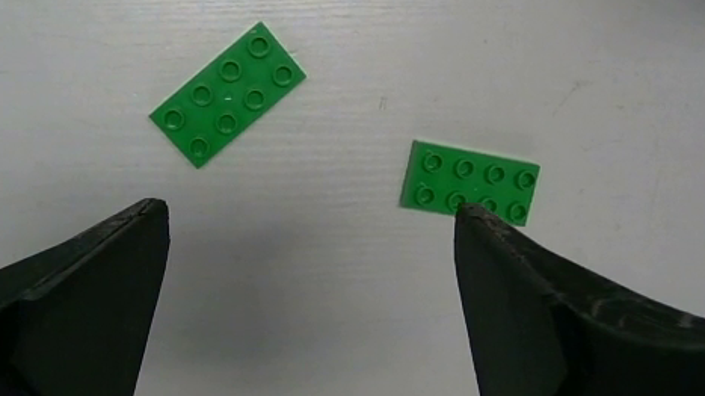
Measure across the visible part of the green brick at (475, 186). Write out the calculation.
True size ≈ 6.5 cm
Edges: (407, 173), (532, 197)
Size in pixels = √((532 - 407)² + (197 - 173)²) = 127 px
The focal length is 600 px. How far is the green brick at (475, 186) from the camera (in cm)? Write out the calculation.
Distance from the camera = focal length · true size / size in pixels = 600 · 6.5 / 127 = 30.7 cm
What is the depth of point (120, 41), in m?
0.256
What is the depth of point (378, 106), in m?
0.279
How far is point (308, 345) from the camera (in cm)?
29.1
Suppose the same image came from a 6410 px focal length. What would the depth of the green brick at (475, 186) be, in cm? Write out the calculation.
Distance from the camera = focal length · true size / size in pixels = 6410 · 6.5 / 127 = 328.1 cm
